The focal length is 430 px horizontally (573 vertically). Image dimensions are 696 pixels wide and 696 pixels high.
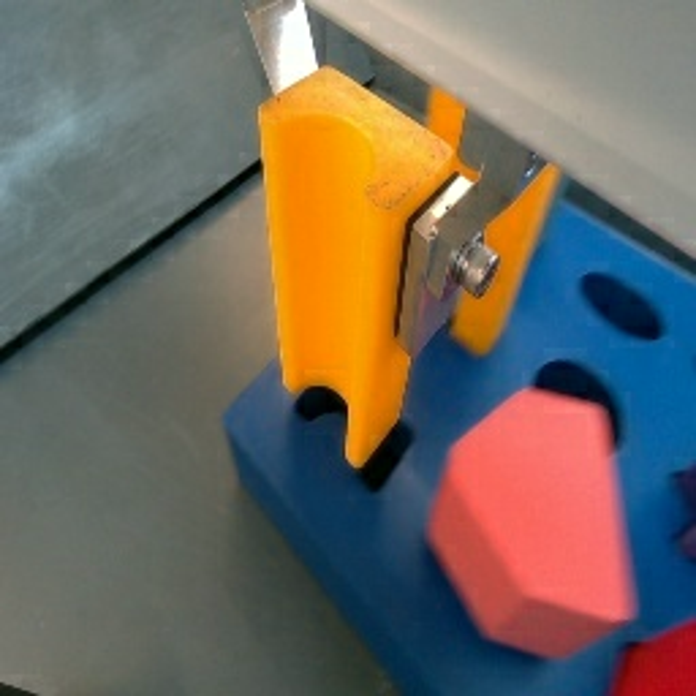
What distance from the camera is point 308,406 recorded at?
0.688 ft

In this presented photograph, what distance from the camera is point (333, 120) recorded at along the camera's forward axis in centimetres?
11.8

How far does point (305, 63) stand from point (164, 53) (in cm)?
26.0

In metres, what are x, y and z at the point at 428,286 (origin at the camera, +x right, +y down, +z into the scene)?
(0.023, -0.012, 0.112)

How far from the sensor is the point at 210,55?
347 mm

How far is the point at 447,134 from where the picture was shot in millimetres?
173

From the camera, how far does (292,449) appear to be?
18.9cm

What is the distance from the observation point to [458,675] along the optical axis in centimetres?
14.8

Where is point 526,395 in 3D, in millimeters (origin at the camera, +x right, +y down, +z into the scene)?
(64, 12, 144)

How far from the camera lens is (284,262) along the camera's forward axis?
0.148m

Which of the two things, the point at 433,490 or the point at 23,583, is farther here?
the point at 23,583

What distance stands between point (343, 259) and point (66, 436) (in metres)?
0.199

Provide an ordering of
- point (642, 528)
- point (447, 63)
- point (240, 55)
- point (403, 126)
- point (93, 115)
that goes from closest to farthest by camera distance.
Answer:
point (447, 63), point (403, 126), point (642, 528), point (93, 115), point (240, 55)

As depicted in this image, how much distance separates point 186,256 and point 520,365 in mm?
239

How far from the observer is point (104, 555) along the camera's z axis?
214mm

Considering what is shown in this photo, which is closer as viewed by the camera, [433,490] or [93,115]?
[433,490]

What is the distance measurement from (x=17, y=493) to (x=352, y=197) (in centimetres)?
22.6

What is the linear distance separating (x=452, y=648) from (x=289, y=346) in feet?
0.343

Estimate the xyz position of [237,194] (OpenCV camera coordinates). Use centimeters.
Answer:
(-8.5, -9.6, 35.4)

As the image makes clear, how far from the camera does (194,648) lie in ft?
0.642

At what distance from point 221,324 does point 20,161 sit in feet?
0.501

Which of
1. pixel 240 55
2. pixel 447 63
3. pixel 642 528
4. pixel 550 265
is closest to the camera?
pixel 447 63

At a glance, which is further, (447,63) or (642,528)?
(642,528)
